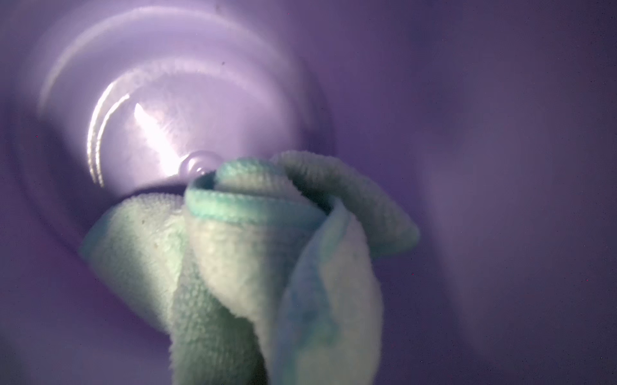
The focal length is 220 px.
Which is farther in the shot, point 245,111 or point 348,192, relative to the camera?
point 245,111

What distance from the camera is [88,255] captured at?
10.6 centimetres

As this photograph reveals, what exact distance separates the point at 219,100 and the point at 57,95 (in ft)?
0.207

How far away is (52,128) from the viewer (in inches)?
3.66

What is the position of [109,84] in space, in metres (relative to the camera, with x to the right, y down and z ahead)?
(-0.084, -0.043, 0.096)

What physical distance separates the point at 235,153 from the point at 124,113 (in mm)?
52

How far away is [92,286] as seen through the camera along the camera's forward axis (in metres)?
0.108

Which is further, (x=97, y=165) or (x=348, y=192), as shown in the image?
(x=97, y=165)

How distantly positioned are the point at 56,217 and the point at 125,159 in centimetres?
4.0

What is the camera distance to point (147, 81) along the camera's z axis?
0.328 feet

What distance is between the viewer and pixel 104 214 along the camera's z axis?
0.106 meters

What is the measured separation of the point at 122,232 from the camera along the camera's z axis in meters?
0.102

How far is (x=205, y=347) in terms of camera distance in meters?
0.063

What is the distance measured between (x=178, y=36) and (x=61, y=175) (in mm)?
82

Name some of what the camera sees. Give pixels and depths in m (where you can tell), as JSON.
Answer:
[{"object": "bunched cloth", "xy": [267, 239]}, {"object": "shiny bucket floor", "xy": [200, 109], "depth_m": 0.110}]

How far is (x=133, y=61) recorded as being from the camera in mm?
95

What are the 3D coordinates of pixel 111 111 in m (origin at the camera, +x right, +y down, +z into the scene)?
(-0.087, -0.034, 0.100)
